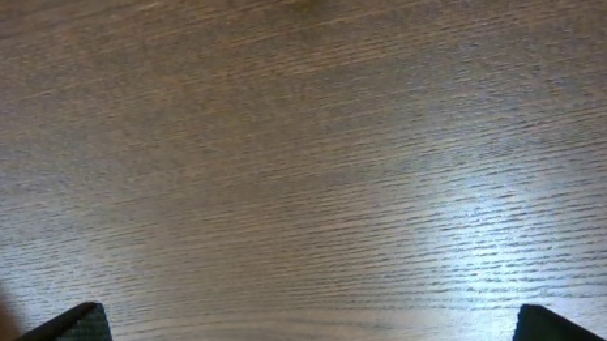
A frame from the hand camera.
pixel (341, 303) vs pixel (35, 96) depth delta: 0.040 meters.
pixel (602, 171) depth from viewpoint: 0.167 meters.
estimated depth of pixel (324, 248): 0.190 meters.
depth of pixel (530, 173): 0.169 meters.
